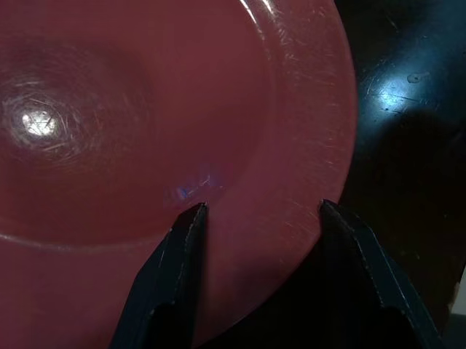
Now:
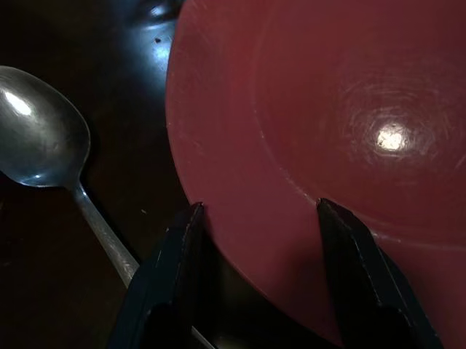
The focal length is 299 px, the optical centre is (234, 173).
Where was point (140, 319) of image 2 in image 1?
on the gripper
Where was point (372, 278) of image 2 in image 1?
on the gripper
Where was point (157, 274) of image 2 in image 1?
on the gripper
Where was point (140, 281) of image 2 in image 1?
on the gripper
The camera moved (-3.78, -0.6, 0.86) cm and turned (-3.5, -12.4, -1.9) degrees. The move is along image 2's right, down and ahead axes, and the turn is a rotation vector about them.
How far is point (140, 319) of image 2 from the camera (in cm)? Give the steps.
Same point in image 1: it moves with the camera, so can't triangulate
Depth ≈ 6.4 cm
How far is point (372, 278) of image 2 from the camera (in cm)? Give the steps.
Same point in image 1: it moves with the camera, so can't triangulate
Depth ≈ 7.1 cm
